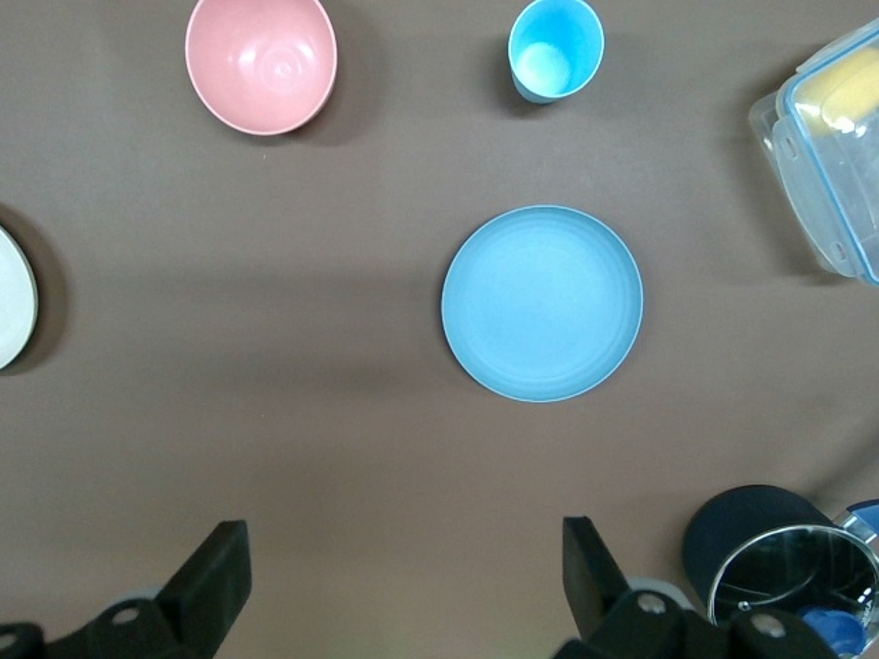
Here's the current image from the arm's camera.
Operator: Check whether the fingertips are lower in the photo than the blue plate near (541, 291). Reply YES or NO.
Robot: YES
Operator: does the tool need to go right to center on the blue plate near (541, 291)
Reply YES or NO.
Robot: YES
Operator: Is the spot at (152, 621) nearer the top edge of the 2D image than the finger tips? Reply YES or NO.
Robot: NO
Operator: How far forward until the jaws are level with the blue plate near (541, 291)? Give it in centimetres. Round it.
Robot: 39
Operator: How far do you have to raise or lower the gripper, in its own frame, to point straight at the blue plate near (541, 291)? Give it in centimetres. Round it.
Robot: 6 up
